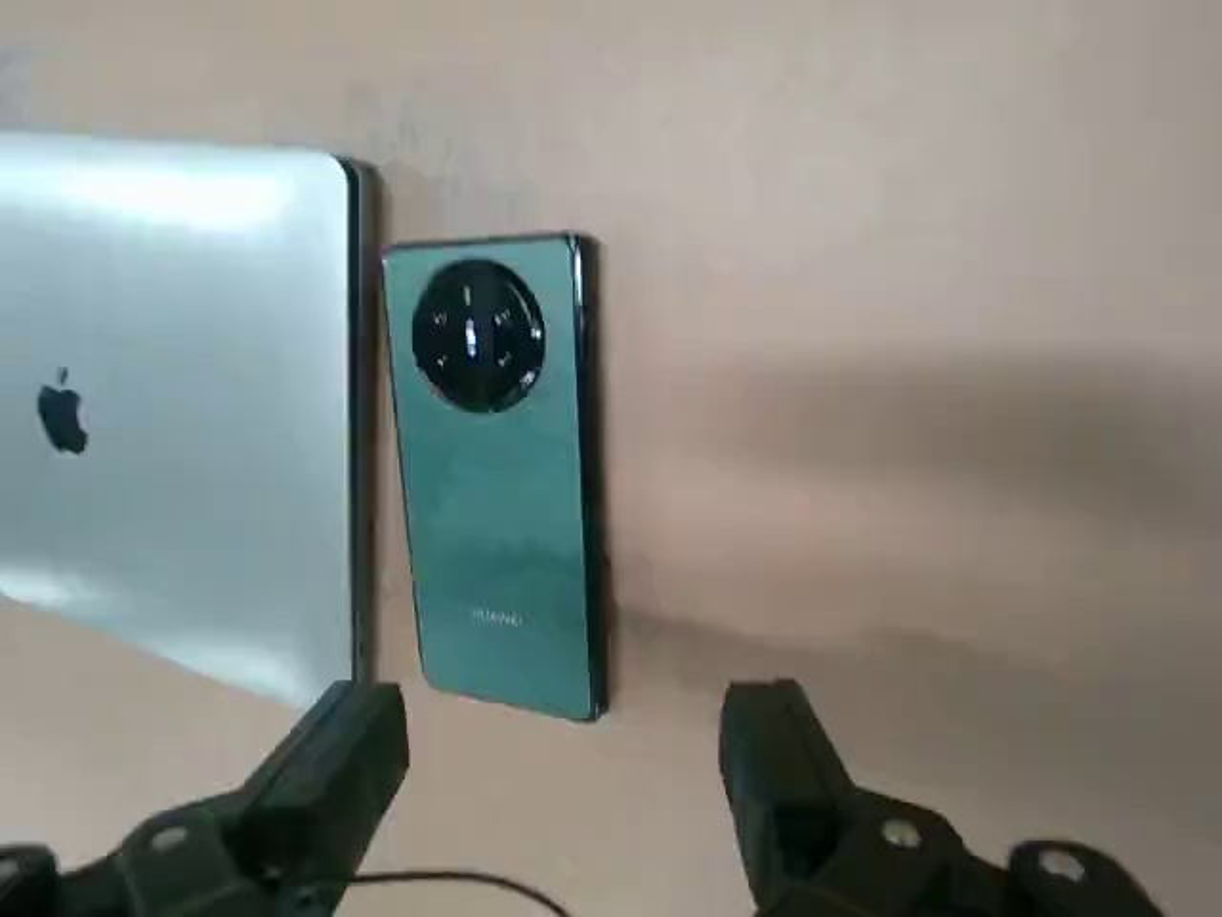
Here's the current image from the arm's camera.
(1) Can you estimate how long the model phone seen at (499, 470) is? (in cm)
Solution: 15.6
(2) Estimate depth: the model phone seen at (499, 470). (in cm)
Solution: 24.1
